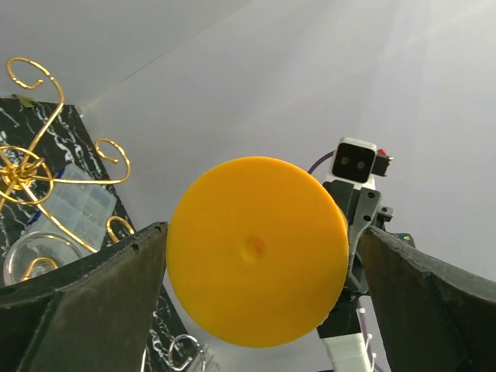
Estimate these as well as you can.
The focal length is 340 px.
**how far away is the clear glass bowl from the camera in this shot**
59.6 cm

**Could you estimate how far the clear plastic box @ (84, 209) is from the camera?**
70.8 cm

